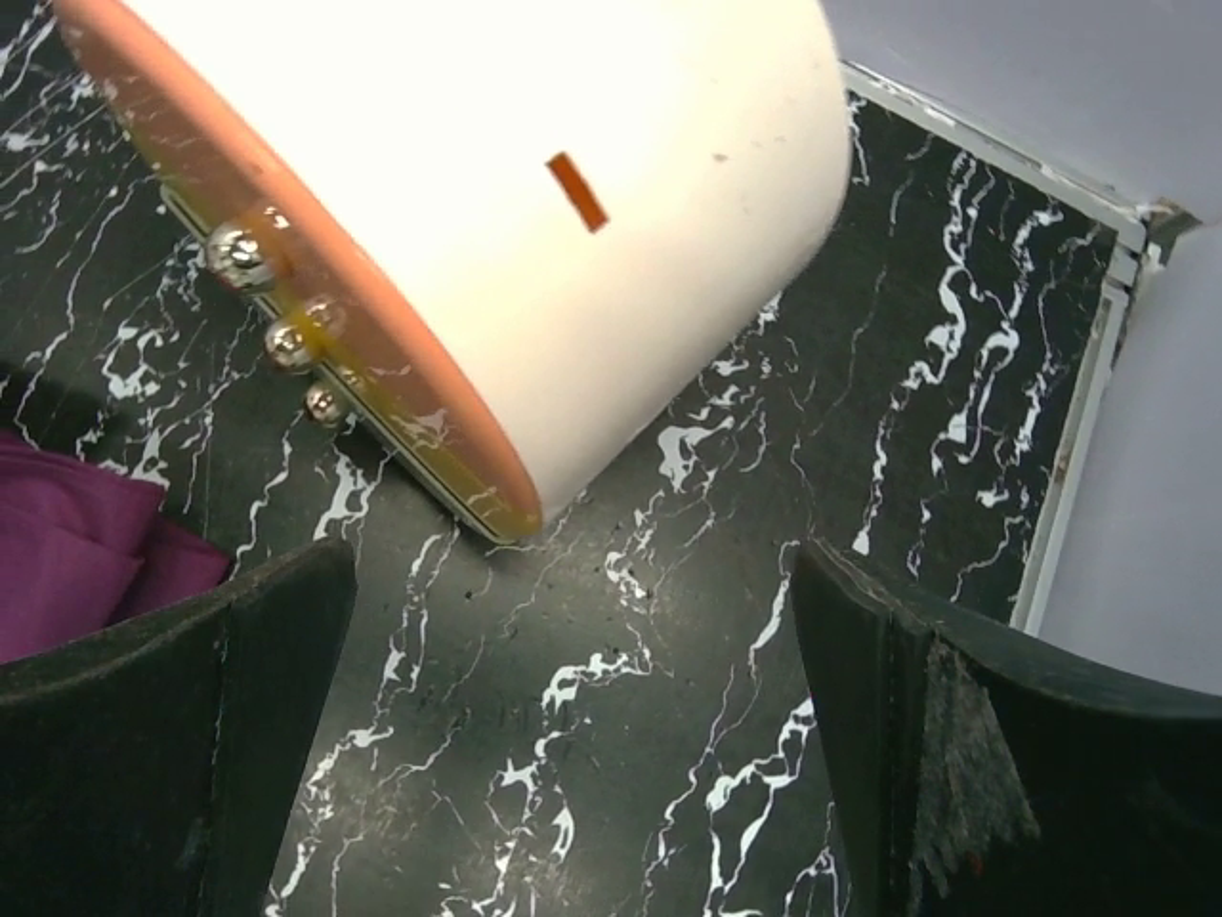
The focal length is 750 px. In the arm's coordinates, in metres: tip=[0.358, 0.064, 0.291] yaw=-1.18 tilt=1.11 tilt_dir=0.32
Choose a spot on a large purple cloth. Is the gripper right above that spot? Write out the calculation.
Large purple cloth: pixel (90, 554)
Going straight down, the gripper lands at: (513, 604)
Gap right in the picture ≈ -0.184 m
Gap up in the picture ≈ 0.017 m
Picture right, in the arm's axes = (cos(yaw), sin(yaw)) = (cos(-1.18), sin(-1.18)) = (0.381, -0.925)
Picture up, in the arm's axes = (-sin(yaw), cos(yaw)) = (0.925, 0.381)
Move = gap right × picture right + gap up × picture up = -0.184 × (0.381, -0.925) + 0.017 × (0.925, 0.381) = (-0.054, 0.177) m
New position = tip + move = (0.358, 0.064) + (-0.054, 0.177) = (0.304, 0.241) m
Length of the move = √((-0.054)² + 0.177²) = 0.185 m
Lined up (within 0.02 m)? 0.185 ≥ 0.02, so no
